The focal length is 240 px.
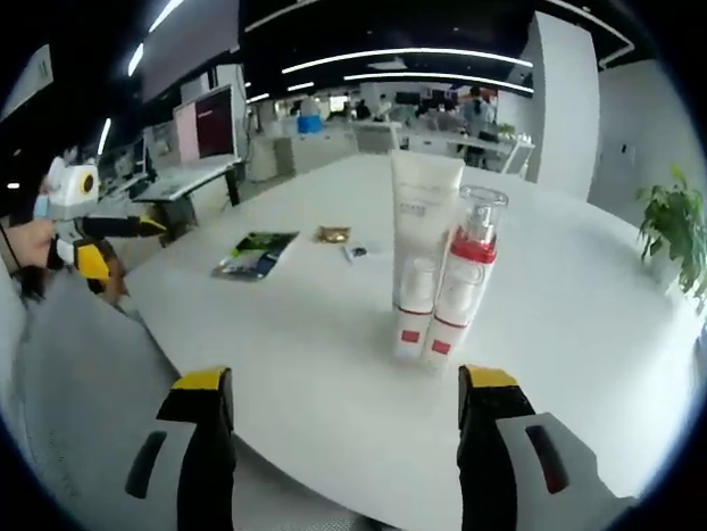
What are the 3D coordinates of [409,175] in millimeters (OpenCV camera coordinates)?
(44, -70, 175)

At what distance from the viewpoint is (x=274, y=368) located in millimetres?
228

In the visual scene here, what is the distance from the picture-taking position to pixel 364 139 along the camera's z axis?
6.470 ft

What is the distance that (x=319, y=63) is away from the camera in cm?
367.8

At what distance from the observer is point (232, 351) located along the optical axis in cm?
24.3

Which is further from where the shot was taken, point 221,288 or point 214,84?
point 214,84

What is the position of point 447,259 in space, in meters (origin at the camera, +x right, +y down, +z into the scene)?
(0.072, -0.004, 0.176)

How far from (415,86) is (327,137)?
311.9 centimetres

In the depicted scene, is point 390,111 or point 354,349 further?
point 390,111

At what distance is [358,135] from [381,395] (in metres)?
2.211

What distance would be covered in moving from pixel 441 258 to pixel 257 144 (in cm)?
369.4

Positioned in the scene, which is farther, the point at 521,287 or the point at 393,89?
the point at 393,89

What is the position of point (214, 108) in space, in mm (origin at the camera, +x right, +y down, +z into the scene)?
(-412, -472, 518)

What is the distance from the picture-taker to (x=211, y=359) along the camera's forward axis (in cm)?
23.2

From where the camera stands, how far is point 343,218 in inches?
20.42

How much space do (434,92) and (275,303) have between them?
5.293 metres

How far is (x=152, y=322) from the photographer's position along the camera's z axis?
274 mm

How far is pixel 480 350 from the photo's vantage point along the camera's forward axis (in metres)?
0.230

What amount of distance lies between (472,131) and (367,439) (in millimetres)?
3950

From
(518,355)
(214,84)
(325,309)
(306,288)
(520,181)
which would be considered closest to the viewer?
(518,355)

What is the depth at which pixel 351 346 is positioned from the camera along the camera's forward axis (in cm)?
25.2

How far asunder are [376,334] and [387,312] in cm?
3.8

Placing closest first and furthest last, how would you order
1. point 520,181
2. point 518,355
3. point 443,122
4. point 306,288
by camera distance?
point 518,355 < point 306,288 < point 520,181 < point 443,122
